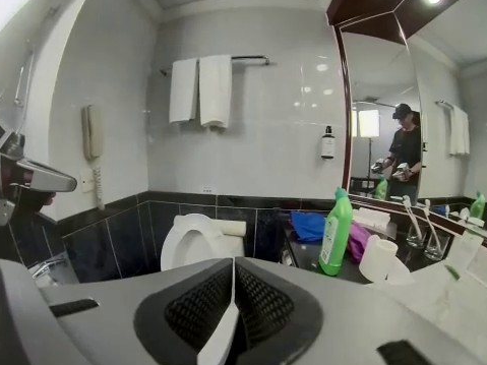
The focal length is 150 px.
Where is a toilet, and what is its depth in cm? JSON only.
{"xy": [196, 238], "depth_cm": 66.4}
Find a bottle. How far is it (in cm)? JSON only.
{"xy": [339, 220], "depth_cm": 32.6}
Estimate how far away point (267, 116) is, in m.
0.753
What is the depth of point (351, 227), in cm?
49.4
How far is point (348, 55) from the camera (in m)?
0.611
